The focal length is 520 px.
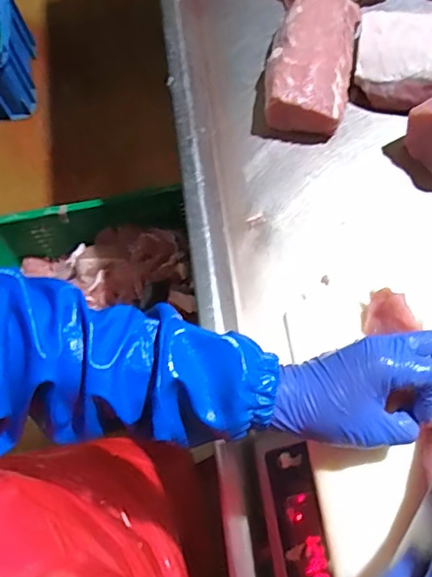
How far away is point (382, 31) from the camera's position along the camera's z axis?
65.5cm

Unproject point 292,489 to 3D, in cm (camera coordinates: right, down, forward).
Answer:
(7.3, 19.0, 47.9)

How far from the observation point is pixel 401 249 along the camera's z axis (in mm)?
625

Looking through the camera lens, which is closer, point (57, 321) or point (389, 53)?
point (57, 321)

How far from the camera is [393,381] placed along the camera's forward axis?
0.355 metres

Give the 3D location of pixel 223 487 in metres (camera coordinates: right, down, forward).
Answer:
(0.009, 0.216, 0.560)

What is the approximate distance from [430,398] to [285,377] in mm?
105

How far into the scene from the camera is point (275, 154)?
0.681 m

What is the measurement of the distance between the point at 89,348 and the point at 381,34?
21.66 inches

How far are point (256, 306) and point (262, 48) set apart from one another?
384mm

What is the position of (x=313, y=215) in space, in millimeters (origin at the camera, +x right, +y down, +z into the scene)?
(122, -90, 644)

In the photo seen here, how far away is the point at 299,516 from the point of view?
472mm

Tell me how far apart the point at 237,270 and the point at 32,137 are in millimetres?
1340

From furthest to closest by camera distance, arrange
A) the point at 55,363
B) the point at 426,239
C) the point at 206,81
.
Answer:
the point at 206,81, the point at 426,239, the point at 55,363

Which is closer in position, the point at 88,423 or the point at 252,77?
the point at 88,423

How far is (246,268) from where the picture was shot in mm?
626

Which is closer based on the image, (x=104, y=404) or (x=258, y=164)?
(x=104, y=404)

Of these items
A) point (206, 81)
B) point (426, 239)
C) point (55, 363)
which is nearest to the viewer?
point (55, 363)

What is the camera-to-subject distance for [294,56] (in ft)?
2.160

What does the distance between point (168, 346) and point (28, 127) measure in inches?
61.51

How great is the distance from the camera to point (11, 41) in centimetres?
160.7

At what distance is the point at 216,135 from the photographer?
0.684 m

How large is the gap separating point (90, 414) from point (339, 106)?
482 mm
